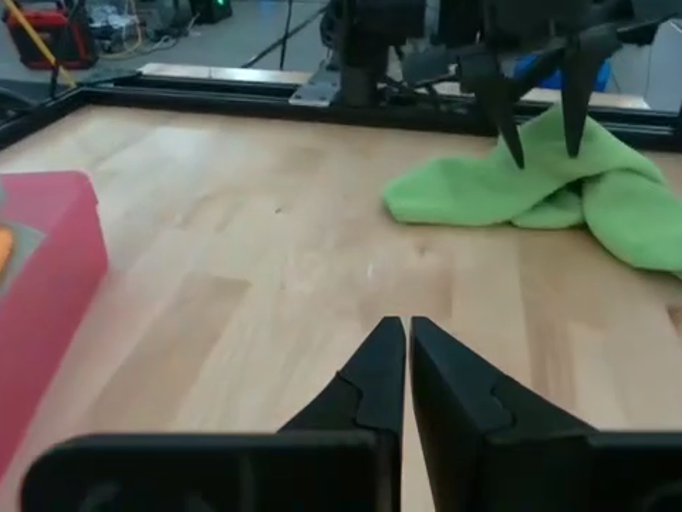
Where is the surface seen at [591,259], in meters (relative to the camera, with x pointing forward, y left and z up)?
(0.339, -0.190, -0.003)

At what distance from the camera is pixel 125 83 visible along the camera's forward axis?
0.642 meters

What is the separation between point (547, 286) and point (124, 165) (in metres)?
0.418

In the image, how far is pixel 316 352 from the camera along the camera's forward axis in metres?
0.279

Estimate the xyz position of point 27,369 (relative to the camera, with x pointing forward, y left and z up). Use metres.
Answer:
(0.248, 0.165, -0.060)

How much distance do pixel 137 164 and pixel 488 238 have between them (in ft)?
1.174

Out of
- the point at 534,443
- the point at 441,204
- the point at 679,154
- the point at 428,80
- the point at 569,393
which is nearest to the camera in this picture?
the point at 534,443

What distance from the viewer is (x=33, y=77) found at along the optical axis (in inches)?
136.31

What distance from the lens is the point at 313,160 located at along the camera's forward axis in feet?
1.573

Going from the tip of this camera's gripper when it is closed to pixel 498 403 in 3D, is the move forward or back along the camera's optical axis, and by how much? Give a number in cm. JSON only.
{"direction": "back", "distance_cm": 4.5}

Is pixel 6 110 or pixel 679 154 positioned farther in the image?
pixel 6 110

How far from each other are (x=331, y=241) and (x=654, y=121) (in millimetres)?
411

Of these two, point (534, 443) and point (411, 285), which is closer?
point (534, 443)

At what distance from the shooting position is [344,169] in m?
0.461

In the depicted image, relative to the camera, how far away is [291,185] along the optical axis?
44.0 cm

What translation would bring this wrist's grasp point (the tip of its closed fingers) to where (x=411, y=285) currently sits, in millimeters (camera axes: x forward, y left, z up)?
(215, -34, 0)

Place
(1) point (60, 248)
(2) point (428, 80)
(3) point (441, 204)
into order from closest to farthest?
1. (1) point (60, 248)
2. (2) point (428, 80)
3. (3) point (441, 204)

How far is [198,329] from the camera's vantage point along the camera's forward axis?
298 mm

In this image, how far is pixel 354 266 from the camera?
342 mm

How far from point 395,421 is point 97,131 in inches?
23.49

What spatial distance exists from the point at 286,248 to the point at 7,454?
8.13 inches

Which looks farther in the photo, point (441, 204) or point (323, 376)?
point (441, 204)

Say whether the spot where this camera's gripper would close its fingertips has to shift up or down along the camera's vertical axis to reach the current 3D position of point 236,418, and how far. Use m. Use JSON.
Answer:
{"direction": "down", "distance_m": 0.066}

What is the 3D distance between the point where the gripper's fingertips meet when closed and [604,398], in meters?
0.196

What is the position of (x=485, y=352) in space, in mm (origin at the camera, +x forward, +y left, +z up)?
(274, -87, -58)

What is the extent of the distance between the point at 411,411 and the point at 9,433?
0.201m

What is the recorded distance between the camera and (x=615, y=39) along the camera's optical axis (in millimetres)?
286
